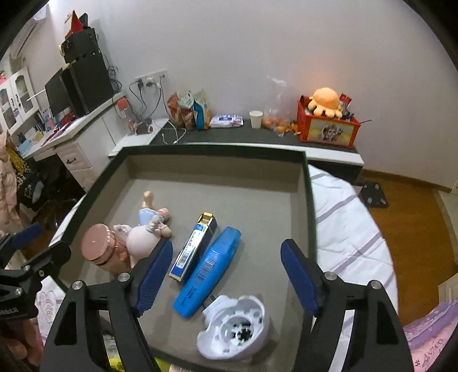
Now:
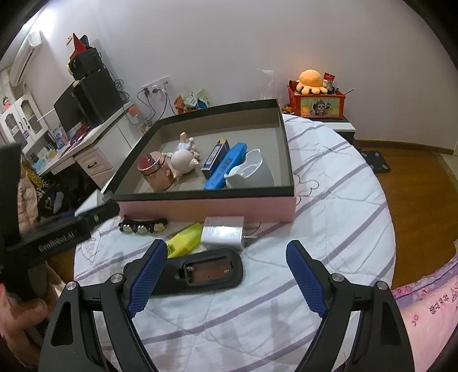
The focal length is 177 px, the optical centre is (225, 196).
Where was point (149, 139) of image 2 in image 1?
[109, 176]
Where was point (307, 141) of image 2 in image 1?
[333, 232]
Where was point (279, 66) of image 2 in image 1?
[293, 77]
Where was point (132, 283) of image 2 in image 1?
on the gripper
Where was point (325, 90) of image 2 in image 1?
[340, 114]
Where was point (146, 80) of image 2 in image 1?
[142, 71]
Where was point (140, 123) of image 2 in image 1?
[128, 119]
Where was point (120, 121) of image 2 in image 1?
[107, 114]
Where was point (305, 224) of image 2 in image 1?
out of view
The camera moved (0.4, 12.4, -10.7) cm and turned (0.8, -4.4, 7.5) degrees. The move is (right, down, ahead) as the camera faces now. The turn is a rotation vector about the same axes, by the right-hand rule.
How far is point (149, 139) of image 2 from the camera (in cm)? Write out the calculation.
Same point in image 1: (109, 176)
Lens distortion: too large to triangulate
Depth by eye ≈ 35.5 cm
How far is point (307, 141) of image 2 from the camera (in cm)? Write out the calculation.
Same point in image 1: (333, 232)
Lens distortion: too large to triangulate
Depth by eye ≈ 27.8 cm
